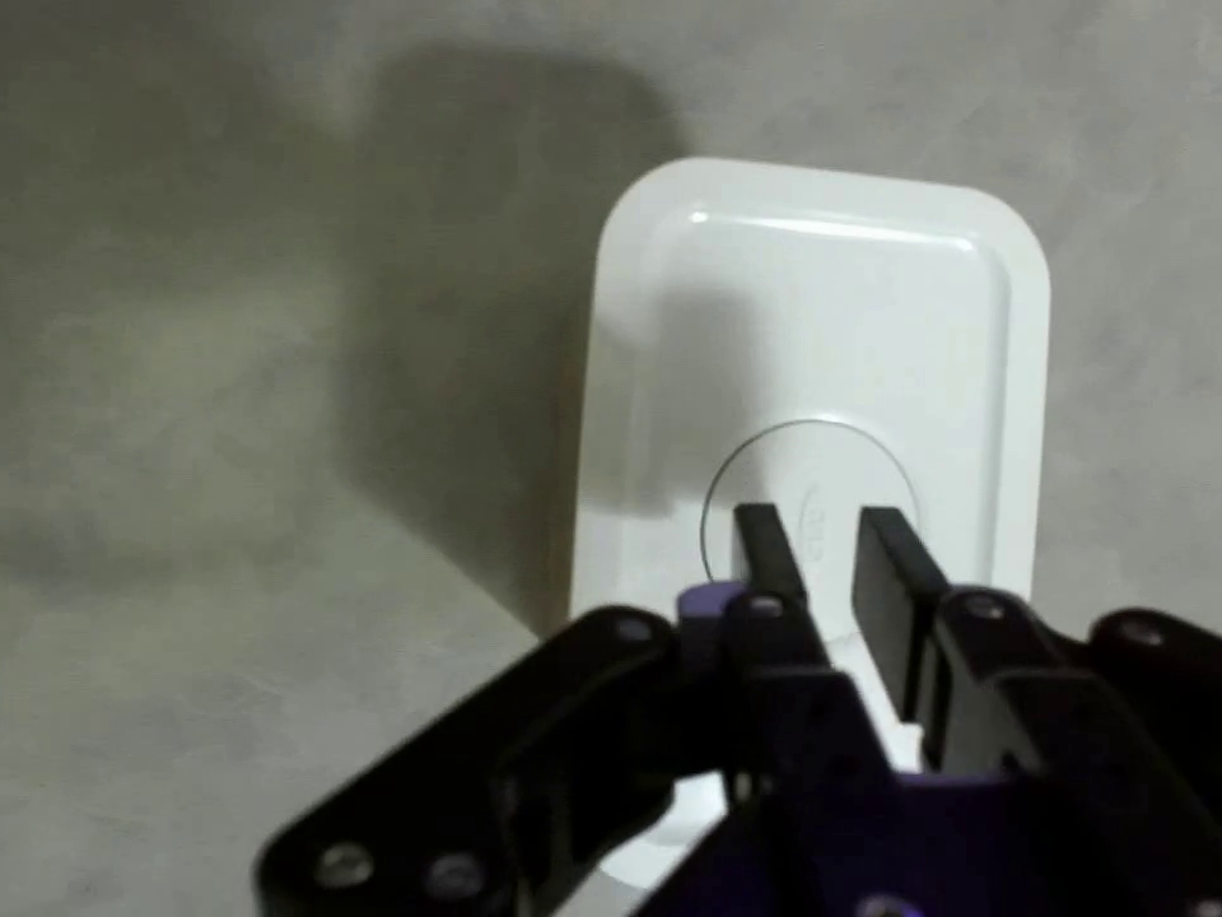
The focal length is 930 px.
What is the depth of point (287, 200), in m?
0.337
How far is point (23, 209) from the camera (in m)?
0.322
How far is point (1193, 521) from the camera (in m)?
0.409
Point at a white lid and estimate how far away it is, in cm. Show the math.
Position in the image: (825, 311)
Opposite edges: (581, 443), (1038, 483)
Apparent size = sqrt((1038 - 581)^2 + (483 - 443)^2) = 459 px
Real size: about 10.5 cm
Depth = focal length * real size / apparent size = 930 * 10.5 / 459 = 21.3 cm
